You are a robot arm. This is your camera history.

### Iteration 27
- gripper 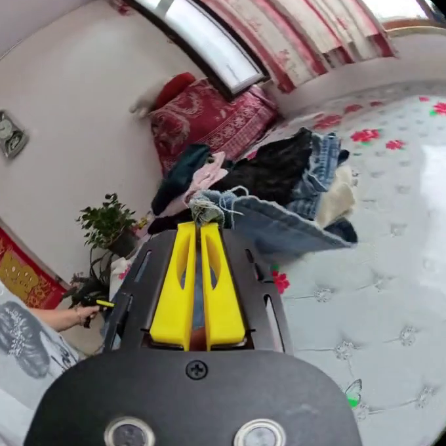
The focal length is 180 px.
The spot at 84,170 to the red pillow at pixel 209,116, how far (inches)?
It's about 40.7 inches.
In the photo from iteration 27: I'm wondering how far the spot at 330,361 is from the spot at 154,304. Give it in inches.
It's about 12.6 inches.

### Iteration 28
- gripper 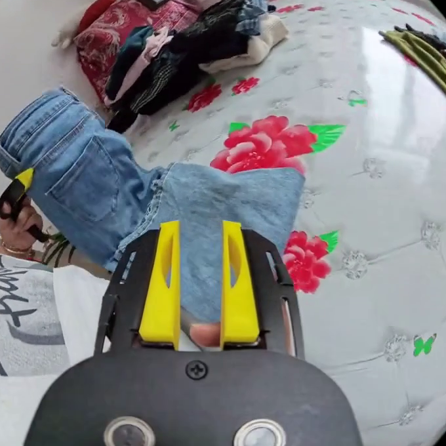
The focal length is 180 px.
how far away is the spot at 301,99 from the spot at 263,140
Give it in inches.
It comes to 4.8 inches.
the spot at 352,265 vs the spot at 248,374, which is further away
Probably the spot at 352,265.
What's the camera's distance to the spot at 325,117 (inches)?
Somewhere near 10.3 inches.
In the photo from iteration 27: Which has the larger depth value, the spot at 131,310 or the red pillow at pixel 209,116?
It's the red pillow at pixel 209,116.
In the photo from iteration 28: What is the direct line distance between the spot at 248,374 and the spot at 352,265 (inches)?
Close to 7.8 inches.
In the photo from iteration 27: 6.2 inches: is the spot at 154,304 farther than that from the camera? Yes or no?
No.
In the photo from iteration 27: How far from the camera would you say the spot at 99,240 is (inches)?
39.4 inches or so.
